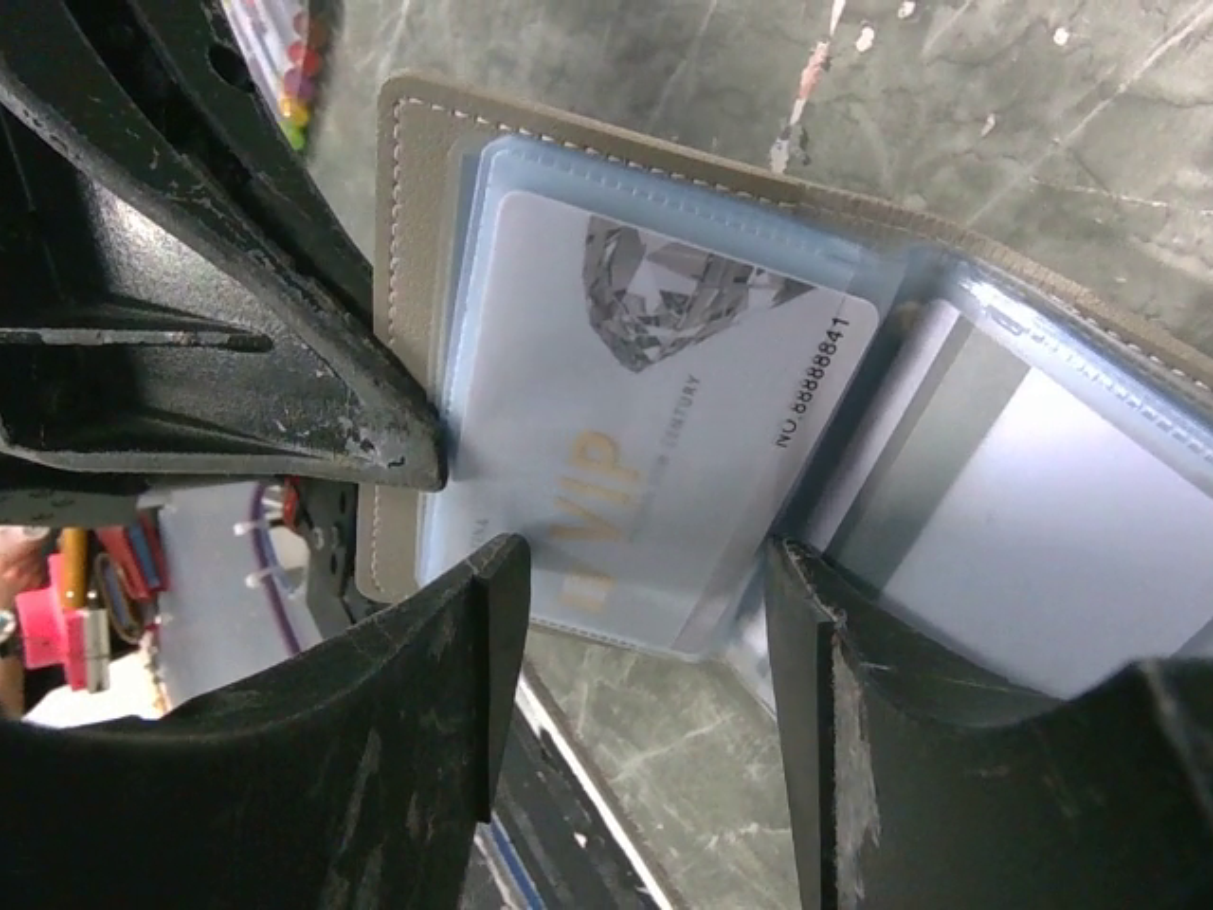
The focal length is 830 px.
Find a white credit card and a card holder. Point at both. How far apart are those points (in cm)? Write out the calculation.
White credit card: at (637, 406), depth ~ 13.0 cm
Card holder: at (442, 122), depth ~ 11.0 cm
Difference in the image plane ~ 4.5 cm
Depth difference = 13.0 - 11.0 = 2.0 cm
Total distance = sqrt(difference in the image plane**2 + depth difference**2) = sqrt(4.5**2 + 2.0**2) = 4.9 cm
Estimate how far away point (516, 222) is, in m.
0.115
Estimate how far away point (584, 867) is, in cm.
24.4
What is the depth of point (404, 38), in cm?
28.1
